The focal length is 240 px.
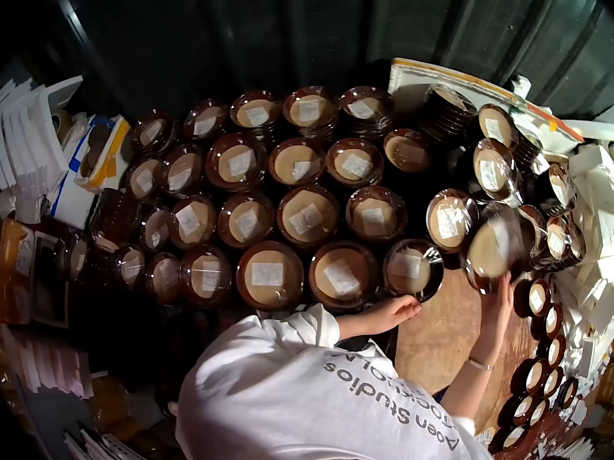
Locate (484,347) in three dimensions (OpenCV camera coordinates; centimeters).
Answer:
(29.6, 20.1, 27.7)

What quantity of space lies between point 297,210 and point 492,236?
416 mm

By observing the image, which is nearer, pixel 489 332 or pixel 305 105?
pixel 489 332

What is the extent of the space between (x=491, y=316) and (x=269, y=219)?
0.49 metres

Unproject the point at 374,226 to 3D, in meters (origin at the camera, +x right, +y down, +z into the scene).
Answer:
(0.157, -0.008, 0.534)

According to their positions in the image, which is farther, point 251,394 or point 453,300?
point 453,300

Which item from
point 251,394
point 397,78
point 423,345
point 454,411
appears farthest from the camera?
point 423,345

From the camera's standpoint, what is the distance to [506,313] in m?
0.27

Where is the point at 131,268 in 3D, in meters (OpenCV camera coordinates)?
(-0.540, 0.116, 0.565)

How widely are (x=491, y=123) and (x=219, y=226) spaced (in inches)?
30.61

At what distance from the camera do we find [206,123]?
585 millimetres

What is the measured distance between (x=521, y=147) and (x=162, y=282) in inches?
42.26

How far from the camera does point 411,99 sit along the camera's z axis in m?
0.58

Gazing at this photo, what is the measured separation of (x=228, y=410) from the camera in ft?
0.41

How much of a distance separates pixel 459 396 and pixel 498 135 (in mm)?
644

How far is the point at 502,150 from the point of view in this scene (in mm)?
388

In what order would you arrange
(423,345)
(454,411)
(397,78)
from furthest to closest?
(423,345) → (397,78) → (454,411)

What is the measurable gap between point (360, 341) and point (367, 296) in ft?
0.34

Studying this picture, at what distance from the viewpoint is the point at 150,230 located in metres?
0.59

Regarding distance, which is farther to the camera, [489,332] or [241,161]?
[241,161]

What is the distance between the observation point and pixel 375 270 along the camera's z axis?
1.517 ft

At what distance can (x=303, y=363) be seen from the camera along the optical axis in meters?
0.22

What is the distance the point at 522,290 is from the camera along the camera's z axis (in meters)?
0.58
